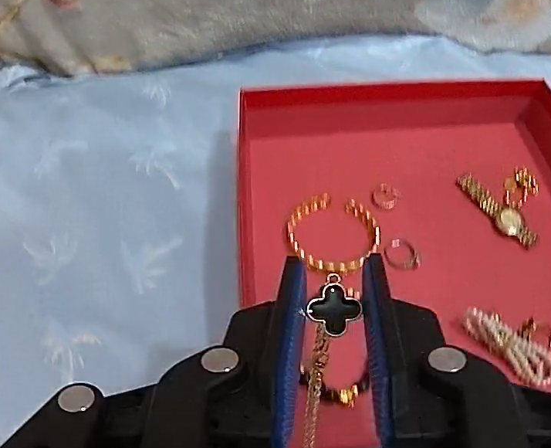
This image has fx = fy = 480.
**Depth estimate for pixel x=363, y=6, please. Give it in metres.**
It's 0.401 m away.

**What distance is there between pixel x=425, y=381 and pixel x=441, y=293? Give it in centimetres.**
approx 21.9 cm

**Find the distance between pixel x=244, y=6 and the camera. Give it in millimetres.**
I'd say 407 mm.

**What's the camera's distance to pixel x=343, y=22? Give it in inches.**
16.5 in from the camera.

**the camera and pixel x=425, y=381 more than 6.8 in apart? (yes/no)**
No.

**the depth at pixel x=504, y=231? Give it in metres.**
Approximately 0.298 m.

